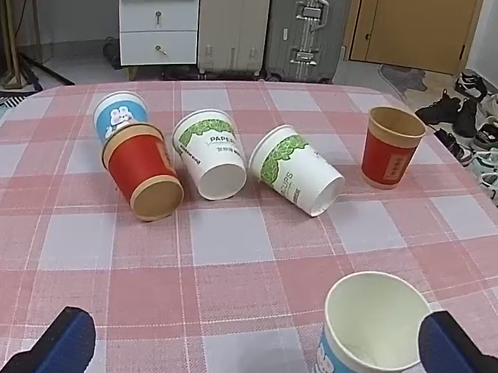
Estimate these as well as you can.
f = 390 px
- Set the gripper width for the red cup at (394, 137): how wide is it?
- 5.9 centimeters
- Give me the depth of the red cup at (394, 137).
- 42.1 centimeters
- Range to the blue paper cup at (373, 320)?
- 26.5 centimeters
